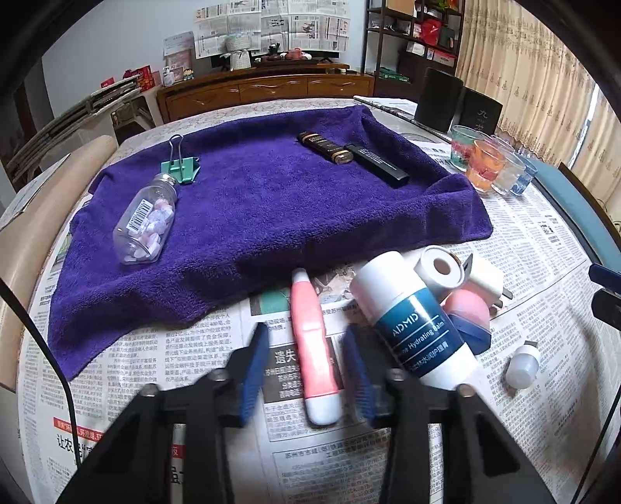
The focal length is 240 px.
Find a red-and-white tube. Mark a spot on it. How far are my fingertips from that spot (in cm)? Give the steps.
Where the fingertips would meet: pixel (306, 332), depth ~ 13.1 cm
Red-and-white tube: pixel (322, 399), depth ~ 9.8 cm
Ahead = object depth - fingertip depth = 9.8 - 13.1 = -3.3 cm
Right of the fingertips ~ 0.7 cm
Down from the fingertips ~ 2.5 cm
Distance = sqrt(ahead**2 + right**2 + down**2) = sqrt((-3.3)**2 + 0.7**2 + 2.5**2) = 4.2 cm
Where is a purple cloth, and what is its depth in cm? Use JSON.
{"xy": [266, 207], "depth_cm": 18.2}
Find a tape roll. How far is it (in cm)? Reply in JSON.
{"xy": [441, 270], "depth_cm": 12.2}
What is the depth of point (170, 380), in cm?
10.7
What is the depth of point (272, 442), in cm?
9.2
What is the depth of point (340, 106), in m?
0.39
